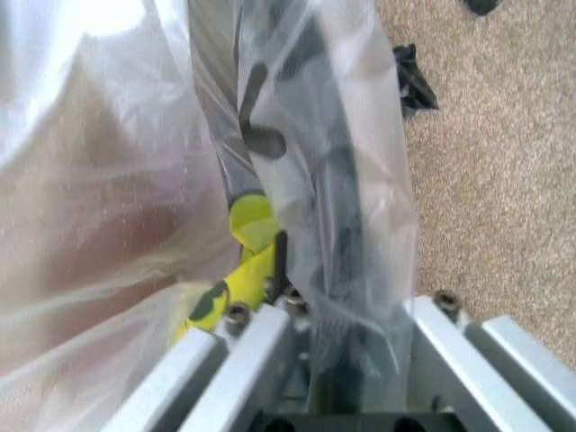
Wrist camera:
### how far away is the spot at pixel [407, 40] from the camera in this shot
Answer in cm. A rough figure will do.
32

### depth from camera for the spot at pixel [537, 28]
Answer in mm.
293

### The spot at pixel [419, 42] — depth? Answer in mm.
315

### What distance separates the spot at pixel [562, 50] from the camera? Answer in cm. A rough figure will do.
29

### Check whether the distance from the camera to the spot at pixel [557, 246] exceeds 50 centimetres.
no

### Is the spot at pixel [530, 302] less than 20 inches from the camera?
yes

